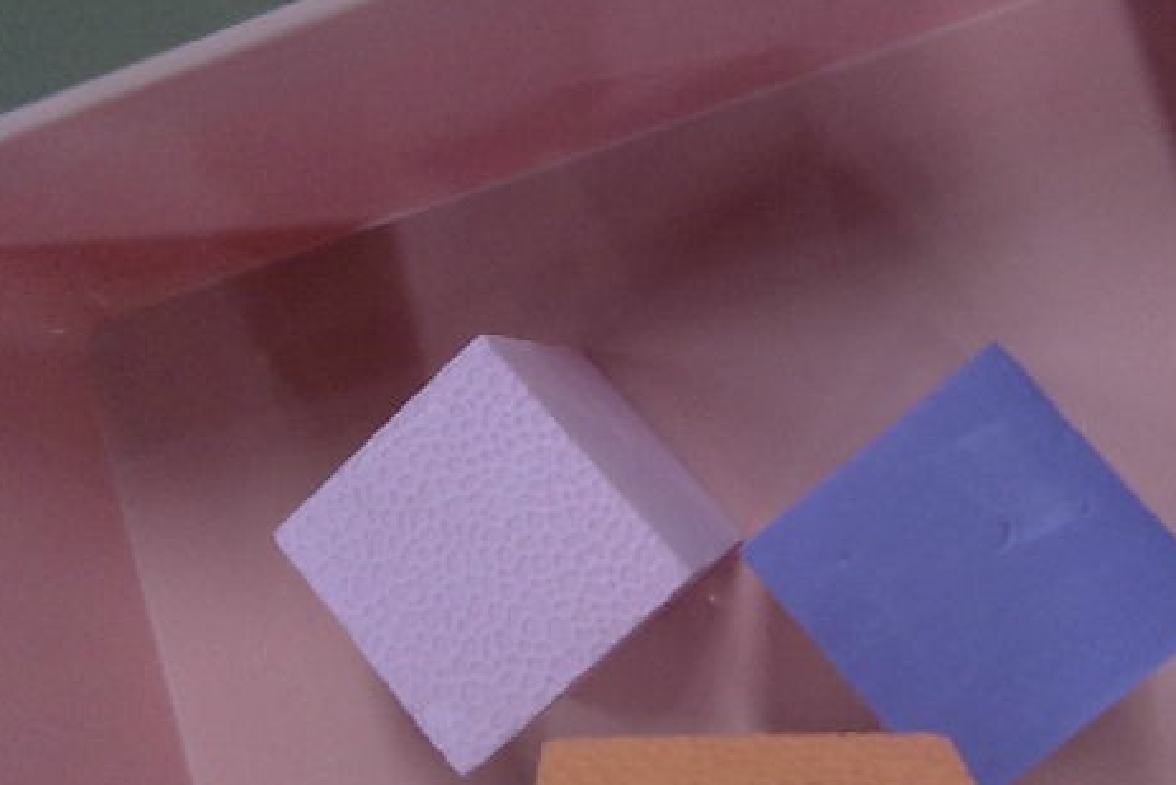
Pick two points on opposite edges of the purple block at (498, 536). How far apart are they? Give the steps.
True size ≈ 6.1 cm
Opposite edges: (394, 417), (601, 654)
Size in the image = √((601 − 394)² + (654 − 417)²) = 315 px
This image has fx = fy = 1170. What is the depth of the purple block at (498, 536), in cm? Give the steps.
Distance = focal length × true size ÷ size in the image = 1170 × 6.1 ÷ 315 = 22.7 cm
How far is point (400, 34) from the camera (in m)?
0.208
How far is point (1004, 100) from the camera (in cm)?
26.6
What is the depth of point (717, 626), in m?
0.281
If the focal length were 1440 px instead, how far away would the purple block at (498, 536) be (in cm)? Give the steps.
Distance = focal length × true size ÷ size in the image = 1440 × 6.1 ÷ 315 = 27.9 cm
